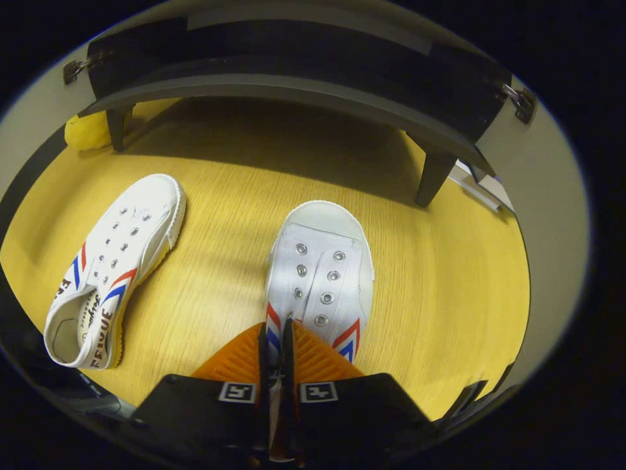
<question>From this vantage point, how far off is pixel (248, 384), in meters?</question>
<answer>0.062</answer>
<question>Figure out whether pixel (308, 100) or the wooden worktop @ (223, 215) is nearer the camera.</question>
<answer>pixel (308, 100)</answer>
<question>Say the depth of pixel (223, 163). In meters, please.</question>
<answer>0.214</answer>
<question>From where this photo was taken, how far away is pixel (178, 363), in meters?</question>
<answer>0.111</answer>
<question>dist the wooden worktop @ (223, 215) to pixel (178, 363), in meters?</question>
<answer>0.160</answer>
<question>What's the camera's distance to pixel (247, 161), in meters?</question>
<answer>0.222</answer>
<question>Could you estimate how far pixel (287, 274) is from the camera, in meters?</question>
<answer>0.139</answer>
